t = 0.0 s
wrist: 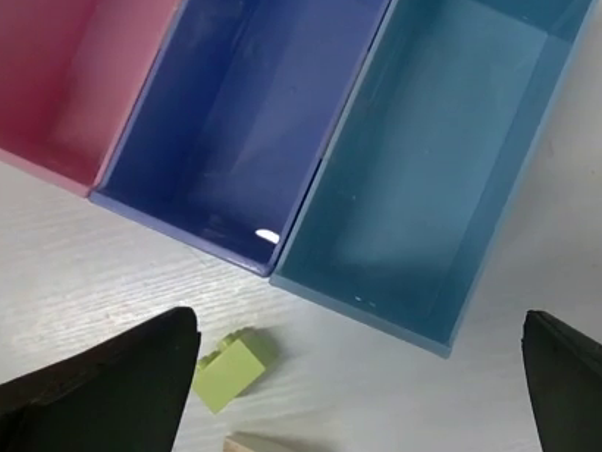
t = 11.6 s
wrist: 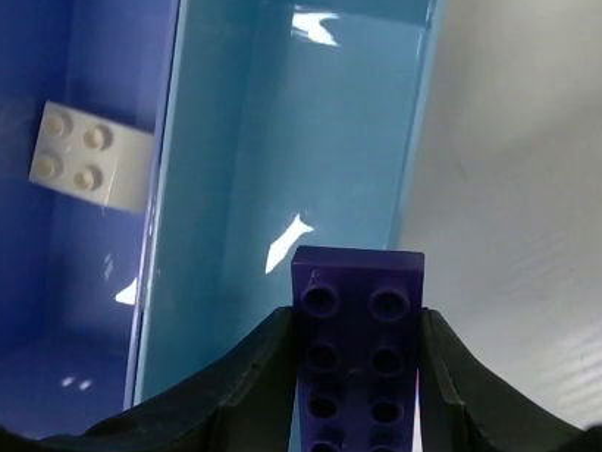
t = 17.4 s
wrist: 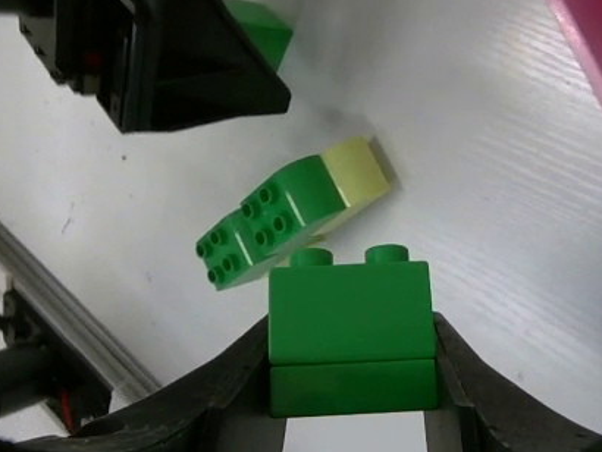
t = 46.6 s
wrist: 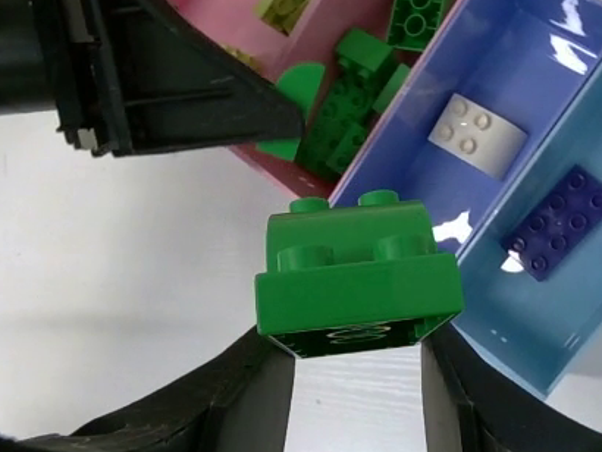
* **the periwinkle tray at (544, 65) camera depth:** 0.33 meters.
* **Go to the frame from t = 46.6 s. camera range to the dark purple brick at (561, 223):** 0.31 meters.
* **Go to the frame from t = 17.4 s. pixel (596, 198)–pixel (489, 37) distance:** 0.08 meters.
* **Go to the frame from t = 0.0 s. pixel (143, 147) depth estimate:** 0.25 meters.
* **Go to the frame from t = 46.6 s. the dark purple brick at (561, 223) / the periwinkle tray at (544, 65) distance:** 0.10 meters.
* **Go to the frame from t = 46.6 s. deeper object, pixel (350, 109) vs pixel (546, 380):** Pixel (350, 109).
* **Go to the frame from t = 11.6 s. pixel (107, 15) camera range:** 0.25 meters.
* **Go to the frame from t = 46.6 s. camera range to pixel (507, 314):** 0.33 meters.
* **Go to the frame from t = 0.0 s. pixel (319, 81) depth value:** 0.29 meters.
